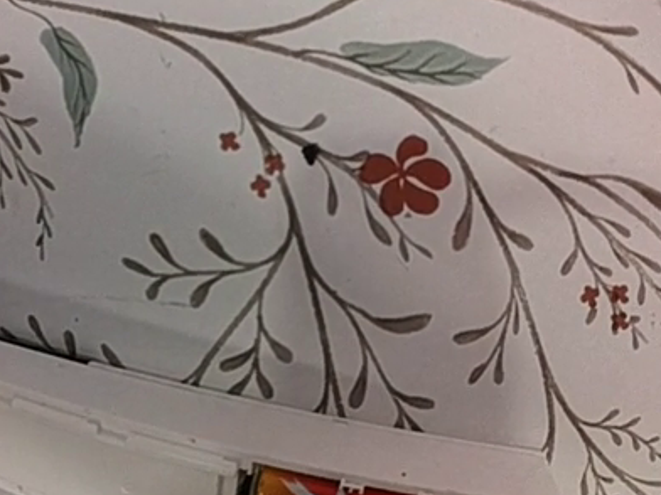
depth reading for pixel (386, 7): 3.9 in
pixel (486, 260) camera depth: 4.2 in
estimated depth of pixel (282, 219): 4.3 in
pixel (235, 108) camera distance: 4.2 in
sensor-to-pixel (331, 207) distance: 4.2 in
